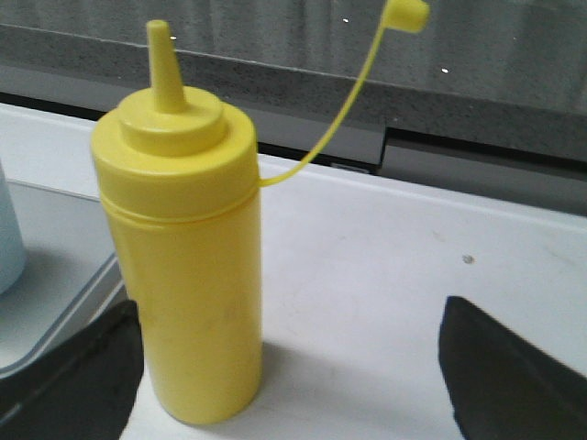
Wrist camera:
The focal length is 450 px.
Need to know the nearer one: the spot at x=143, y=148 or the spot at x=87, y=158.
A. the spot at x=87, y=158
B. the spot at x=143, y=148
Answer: B
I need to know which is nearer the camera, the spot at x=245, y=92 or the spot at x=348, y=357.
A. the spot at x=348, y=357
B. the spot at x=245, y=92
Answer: A
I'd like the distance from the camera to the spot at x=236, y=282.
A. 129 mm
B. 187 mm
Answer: B
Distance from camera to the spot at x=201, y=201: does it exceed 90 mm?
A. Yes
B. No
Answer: A
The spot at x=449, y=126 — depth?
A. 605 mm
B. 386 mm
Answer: B
